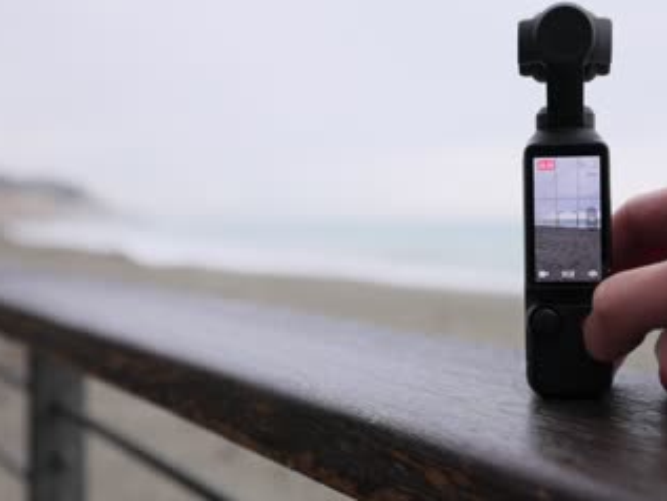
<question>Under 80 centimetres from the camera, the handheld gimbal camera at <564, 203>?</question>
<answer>Yes</answer>
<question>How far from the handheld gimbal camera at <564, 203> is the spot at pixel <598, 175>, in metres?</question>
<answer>About 0.015 metres</answer>
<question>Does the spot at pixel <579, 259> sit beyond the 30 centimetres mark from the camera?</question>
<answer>Yes</answer>
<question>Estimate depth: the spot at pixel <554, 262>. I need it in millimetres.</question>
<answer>About 402 millimetres</answer>
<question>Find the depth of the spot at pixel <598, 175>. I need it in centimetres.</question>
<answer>About 40.4 centimetres</answer>
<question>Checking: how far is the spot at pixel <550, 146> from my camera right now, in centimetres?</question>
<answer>About 40.5 centimetres</answer>
